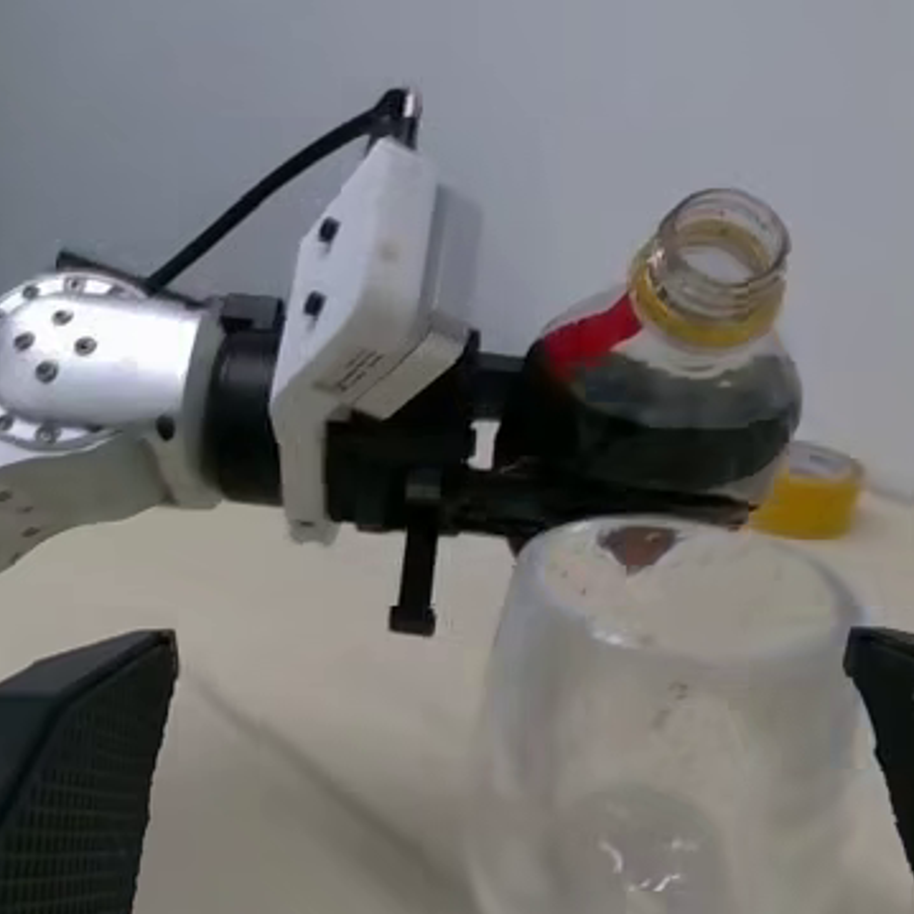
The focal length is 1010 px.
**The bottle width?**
I'd put it at 5.6 cm.

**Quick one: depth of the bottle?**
The bottle sits about 22.9 cm away.

